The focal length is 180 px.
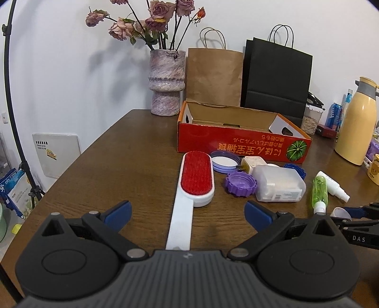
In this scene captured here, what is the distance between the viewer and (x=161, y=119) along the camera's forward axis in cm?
58.5

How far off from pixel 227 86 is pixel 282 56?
0.243 m

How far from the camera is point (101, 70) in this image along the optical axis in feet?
2.114

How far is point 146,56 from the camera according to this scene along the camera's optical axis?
0.616m

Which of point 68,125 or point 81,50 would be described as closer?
point 81,50

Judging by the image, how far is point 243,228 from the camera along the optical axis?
22.2 centimetres

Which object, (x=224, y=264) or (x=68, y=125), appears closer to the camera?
(x=224, y=264)

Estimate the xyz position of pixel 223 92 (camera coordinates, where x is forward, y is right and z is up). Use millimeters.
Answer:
(604, 125, 237)

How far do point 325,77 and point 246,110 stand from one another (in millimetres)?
510

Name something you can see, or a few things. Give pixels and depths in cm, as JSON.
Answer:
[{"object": "lint brush", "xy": [188, 197], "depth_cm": 24.0}]

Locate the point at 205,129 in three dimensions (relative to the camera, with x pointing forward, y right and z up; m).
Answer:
(0.360, 0.034, 0.058)

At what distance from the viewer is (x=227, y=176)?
11.59 inches

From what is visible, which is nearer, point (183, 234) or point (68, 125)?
point (183, 234)

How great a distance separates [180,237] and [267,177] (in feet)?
0.540

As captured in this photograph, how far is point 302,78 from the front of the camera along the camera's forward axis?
1.671 ft

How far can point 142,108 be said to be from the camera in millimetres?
730

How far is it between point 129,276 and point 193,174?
23.2cm

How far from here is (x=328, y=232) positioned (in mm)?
66
